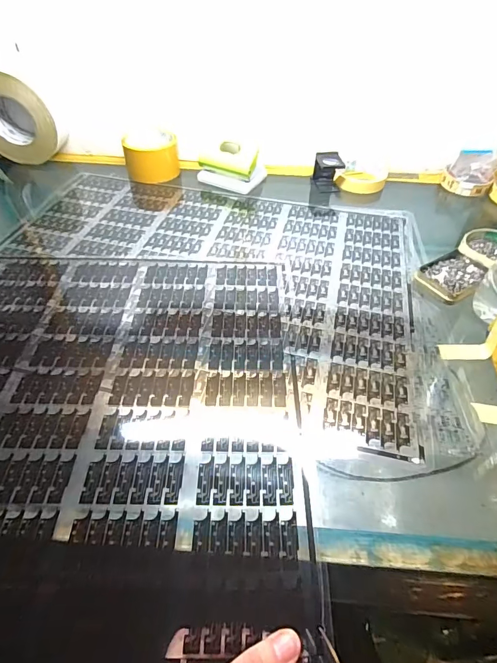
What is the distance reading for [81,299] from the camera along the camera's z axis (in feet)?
1.455

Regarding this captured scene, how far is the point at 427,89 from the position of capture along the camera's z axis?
0.701 metres

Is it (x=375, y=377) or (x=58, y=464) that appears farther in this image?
(x=375, y=377)

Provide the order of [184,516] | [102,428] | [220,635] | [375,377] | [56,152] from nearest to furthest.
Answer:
[220,635], [184,516], [102,428], [375,377], [56,152]

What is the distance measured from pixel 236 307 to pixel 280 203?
0.842ft

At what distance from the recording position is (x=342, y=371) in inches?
15.06

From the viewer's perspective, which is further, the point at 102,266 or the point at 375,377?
the point at 102,266

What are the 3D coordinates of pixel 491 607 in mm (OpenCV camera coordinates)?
(566, 642, 883)

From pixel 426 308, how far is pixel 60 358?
0.411m

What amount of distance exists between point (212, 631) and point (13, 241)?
0.513m

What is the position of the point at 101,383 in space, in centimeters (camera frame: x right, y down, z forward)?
(-14.0, 5.0, 36.3)

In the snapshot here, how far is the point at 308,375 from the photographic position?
378mm

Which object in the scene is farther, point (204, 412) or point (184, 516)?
point (204, 412)

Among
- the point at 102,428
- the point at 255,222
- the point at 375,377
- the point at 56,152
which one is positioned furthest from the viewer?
the point at 56,152

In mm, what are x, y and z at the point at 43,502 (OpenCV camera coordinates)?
(-157, 131, 291)

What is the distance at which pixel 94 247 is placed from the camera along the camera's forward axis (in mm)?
518

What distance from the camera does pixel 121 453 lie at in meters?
0.316

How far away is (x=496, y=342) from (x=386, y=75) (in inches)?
23.94

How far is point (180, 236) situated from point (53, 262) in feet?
0.553

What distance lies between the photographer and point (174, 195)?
0.621 meters

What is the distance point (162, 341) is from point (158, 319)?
34mm

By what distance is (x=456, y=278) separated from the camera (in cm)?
47.7

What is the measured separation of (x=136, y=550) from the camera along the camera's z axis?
0.271 metres
